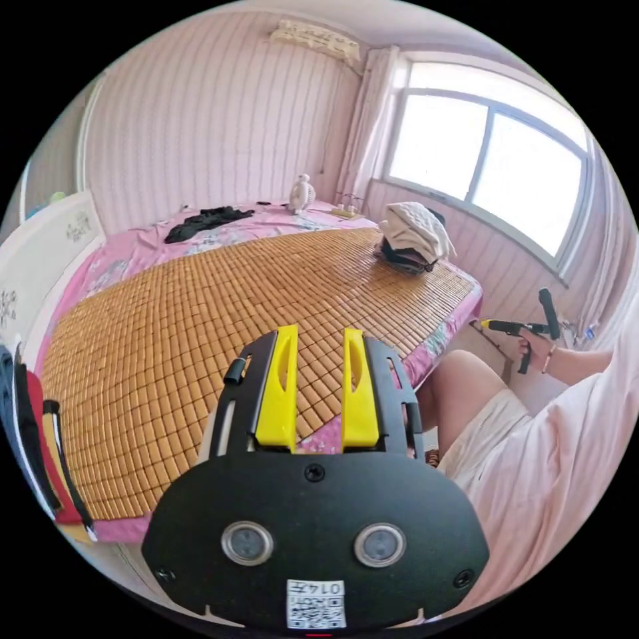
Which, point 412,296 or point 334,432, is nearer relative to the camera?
point 334,432

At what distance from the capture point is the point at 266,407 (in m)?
0.071

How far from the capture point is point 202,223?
969 millimetres

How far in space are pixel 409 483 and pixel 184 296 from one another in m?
0.679

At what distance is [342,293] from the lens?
0.626 m

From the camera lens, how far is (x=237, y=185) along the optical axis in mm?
1465

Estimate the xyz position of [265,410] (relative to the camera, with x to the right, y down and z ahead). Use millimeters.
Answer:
(-22, 34, 69)

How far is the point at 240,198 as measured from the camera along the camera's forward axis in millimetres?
1588

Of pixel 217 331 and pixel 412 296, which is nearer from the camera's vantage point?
pixel 217 331

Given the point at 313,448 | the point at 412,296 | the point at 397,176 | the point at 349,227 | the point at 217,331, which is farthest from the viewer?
the point at 397,176

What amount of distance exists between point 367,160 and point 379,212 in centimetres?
65.4

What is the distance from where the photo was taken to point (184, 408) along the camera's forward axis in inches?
11.40

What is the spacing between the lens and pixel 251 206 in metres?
1.461

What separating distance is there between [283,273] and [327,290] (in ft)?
0.598

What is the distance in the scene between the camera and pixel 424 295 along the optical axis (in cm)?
70.3

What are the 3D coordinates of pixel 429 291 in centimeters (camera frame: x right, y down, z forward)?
(47.7, -15.0, 73.6)

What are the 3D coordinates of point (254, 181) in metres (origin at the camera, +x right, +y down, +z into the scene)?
(-0.693, -1.506, 1.539)

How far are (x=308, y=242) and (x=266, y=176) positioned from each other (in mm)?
1425

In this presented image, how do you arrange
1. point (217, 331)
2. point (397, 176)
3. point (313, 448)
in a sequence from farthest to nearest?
1. point (397, 176)
2. point (217, 331)
3. point (313, 448)

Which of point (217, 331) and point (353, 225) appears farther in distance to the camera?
point (353, 225)

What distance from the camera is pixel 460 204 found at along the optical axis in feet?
4.212

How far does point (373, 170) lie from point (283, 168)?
3.526ft

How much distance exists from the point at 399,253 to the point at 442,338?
1.375ft
